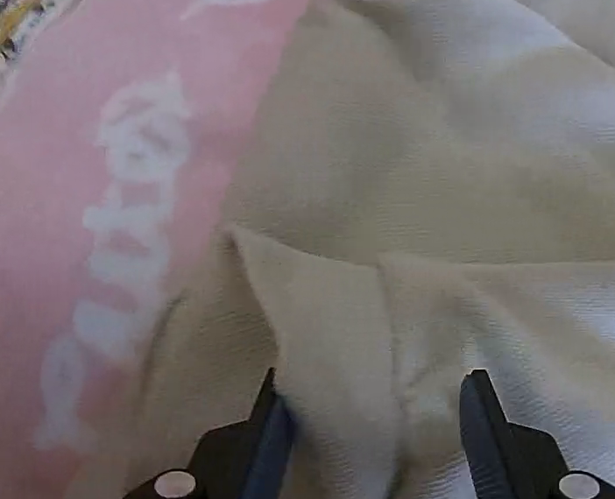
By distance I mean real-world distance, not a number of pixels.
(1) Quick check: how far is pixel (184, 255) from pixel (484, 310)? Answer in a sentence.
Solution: I'd say 11.0 cm.
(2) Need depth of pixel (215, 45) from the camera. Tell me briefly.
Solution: About 23.1 cm from the camera.
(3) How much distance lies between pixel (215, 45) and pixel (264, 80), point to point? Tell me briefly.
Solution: roughly 3.8 cm
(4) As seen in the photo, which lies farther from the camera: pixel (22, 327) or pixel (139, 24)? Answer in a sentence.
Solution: Pixel (139, 24) is the farther one.
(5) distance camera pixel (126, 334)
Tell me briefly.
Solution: 18.6 cm from the camera.
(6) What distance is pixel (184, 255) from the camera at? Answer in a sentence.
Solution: It's roughly 19.0 cm from the lens.
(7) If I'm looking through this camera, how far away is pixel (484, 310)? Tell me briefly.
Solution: 12.0 cm or so.
